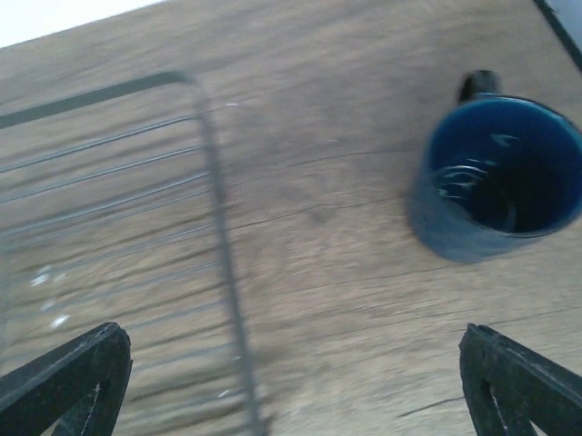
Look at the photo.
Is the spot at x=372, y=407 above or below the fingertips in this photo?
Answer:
below
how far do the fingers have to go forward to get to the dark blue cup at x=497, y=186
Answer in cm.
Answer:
18.3
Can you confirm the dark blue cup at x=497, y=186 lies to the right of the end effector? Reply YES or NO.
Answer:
YES
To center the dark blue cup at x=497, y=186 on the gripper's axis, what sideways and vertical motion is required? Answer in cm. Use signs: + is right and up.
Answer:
[15.5, -2.0]
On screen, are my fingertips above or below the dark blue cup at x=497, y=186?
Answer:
below
